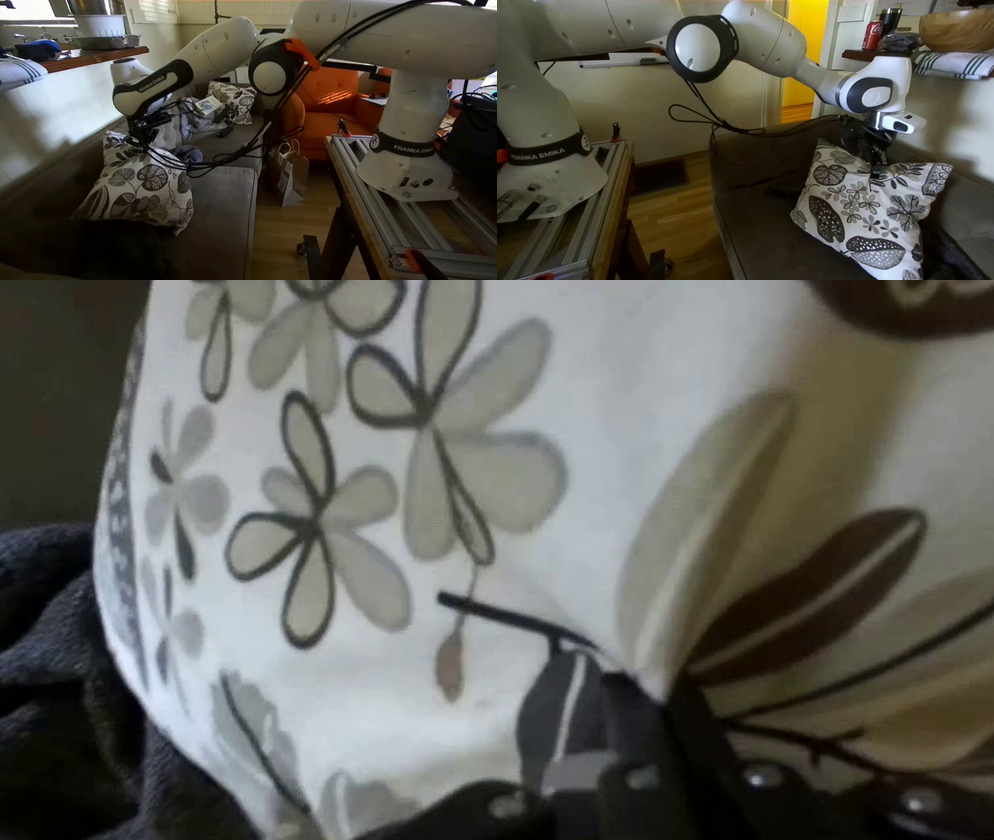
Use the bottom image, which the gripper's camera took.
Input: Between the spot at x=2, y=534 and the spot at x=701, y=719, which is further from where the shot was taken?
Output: the spot at x=2, y=534
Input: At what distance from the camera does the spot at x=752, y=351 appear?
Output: about 13.8 cm
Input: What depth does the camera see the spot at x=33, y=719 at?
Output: about 43.2 cm
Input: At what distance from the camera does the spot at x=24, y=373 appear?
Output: about 44.5 cm
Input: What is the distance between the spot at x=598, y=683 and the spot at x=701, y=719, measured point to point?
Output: about 1.8 cm
